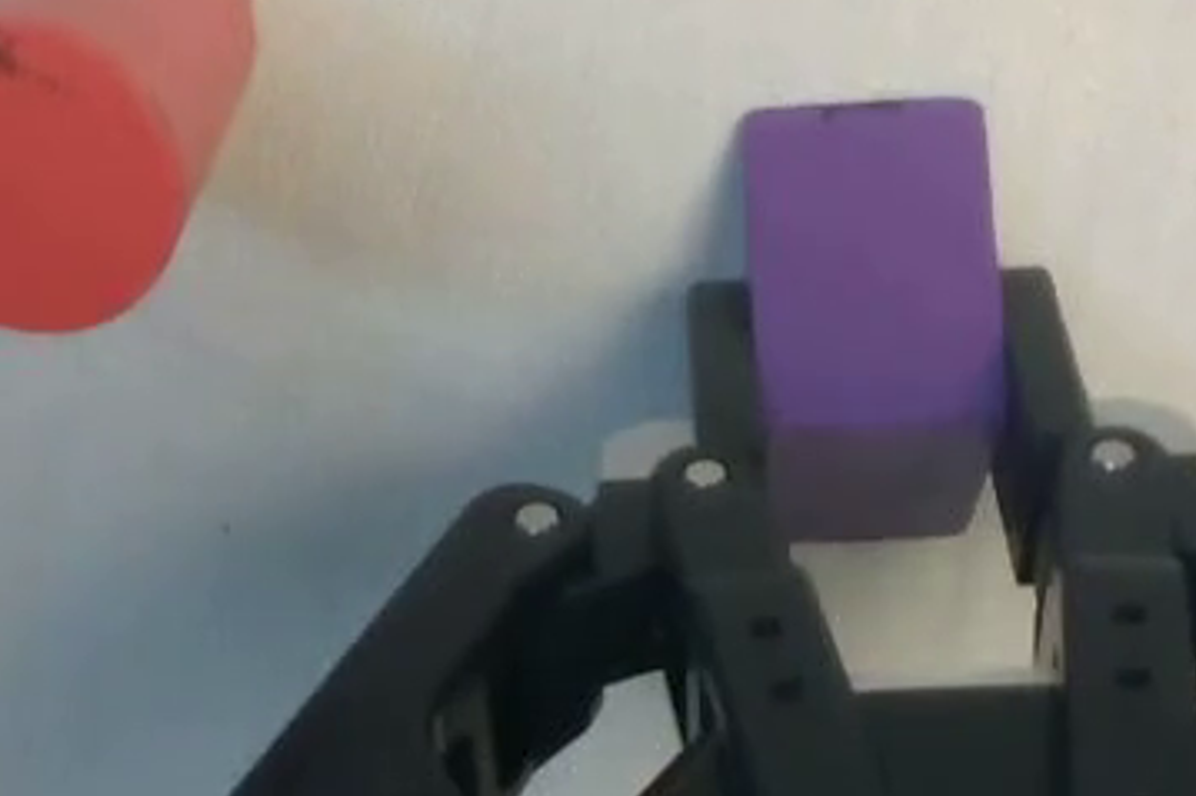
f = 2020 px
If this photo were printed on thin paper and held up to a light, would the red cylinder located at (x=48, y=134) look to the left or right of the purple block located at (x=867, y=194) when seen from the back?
Right.

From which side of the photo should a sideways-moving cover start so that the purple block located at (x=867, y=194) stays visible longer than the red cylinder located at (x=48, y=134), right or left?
Left.

